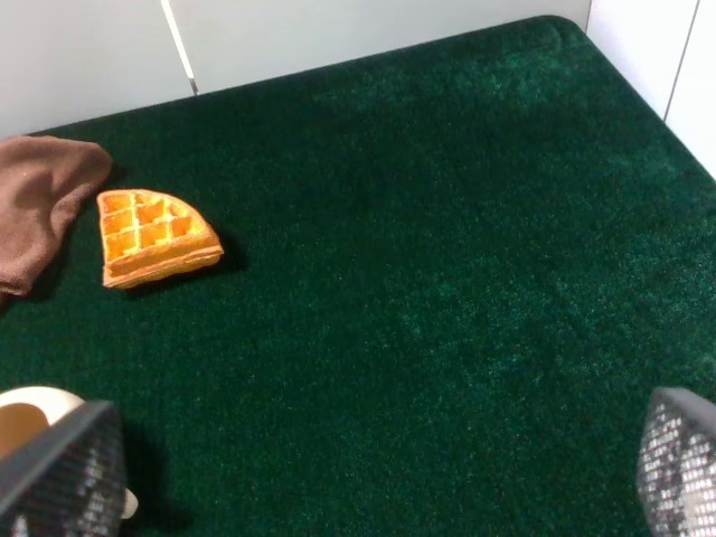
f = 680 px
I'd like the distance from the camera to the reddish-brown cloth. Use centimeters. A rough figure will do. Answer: Around 54 cm.
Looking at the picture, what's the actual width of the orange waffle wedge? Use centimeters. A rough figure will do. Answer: Around 8 cm.
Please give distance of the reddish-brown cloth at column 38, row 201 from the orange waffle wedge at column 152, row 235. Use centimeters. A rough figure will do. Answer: Around 12 cm.
